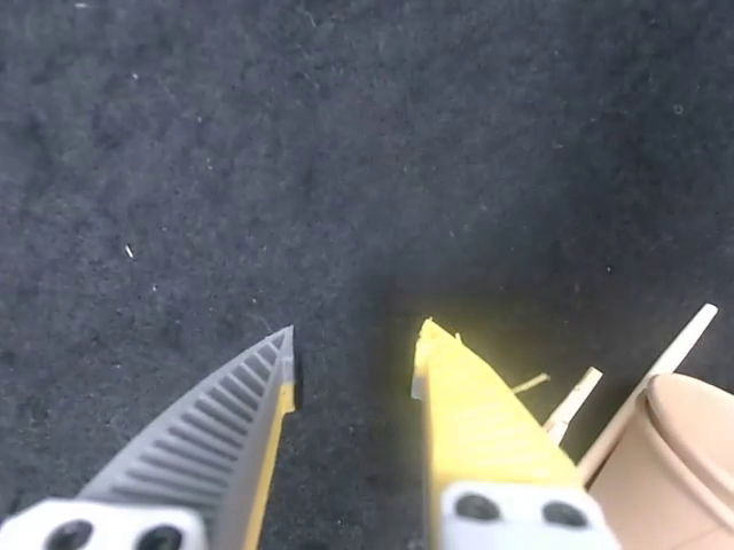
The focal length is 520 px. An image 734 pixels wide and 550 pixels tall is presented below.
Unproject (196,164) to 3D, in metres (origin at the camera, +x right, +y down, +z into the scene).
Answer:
(-0.043, -0.028, 0.144)

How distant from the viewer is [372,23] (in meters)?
0.14

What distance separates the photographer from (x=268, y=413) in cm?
10.5

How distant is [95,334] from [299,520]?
0.09 m

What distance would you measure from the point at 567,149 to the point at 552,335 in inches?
2.27

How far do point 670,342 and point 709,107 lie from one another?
7.3cm

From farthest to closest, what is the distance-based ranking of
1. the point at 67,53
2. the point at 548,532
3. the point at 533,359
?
1. the point at 533,359
2. the point at 67,53
3. the point at 548,532

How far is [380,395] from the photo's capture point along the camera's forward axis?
16.8 cm

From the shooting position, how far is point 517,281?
0.16m

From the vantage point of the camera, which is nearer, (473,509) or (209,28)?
(473,509)

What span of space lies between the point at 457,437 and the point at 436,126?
0.286 feet

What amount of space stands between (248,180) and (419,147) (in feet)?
0.16

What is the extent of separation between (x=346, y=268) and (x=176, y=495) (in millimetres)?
87

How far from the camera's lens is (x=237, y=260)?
152 mm

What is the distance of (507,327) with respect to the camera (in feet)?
0.54

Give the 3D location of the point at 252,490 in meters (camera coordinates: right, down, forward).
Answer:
(-0.018, 0.039, 0.092)

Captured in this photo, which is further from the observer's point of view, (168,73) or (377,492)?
(377,492)

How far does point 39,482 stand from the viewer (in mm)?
171

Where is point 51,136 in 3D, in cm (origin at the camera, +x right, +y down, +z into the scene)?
(-8.1, -3.5, 14.0)

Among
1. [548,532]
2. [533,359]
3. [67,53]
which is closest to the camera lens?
[548,532]

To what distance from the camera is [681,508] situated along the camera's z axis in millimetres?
124

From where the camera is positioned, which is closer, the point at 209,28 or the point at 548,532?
the point at 548,532

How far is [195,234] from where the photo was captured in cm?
14.9
